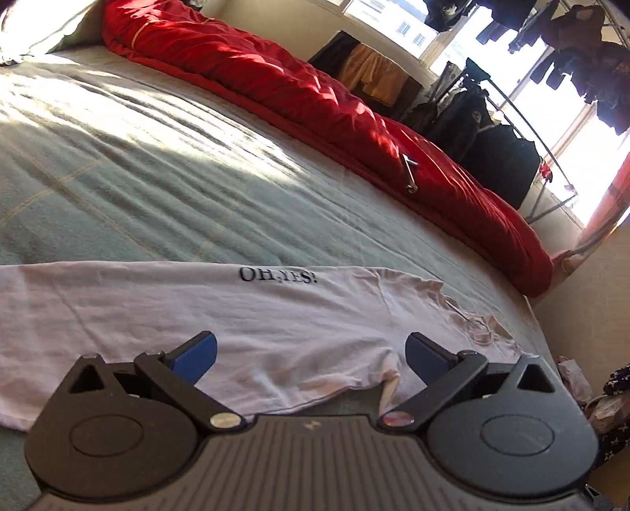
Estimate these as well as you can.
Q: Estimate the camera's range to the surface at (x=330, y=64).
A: Roughly 1.38 metres.
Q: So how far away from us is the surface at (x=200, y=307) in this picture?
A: Roughly 0.21 metres.
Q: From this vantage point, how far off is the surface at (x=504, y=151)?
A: Roughly 1.62 metres.
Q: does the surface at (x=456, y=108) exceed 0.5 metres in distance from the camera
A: Yes.
